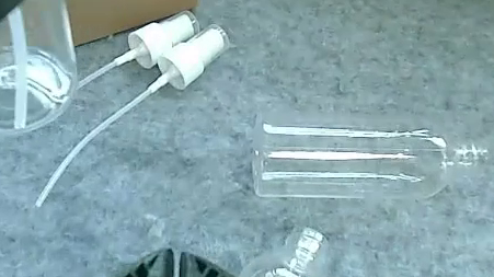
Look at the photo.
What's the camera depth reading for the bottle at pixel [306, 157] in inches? 10.5 inches
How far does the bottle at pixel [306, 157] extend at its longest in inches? 4.9 inches
